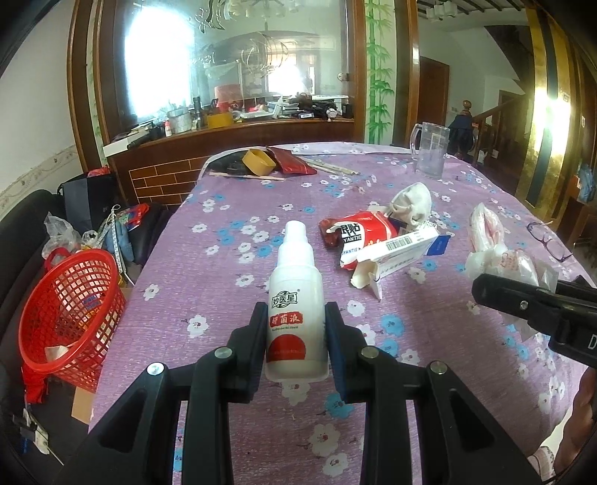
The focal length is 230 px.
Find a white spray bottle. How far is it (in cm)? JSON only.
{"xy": [297, 351], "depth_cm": 9.2}
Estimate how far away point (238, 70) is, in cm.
77.2
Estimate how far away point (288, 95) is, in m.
0.844
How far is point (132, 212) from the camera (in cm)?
84.3
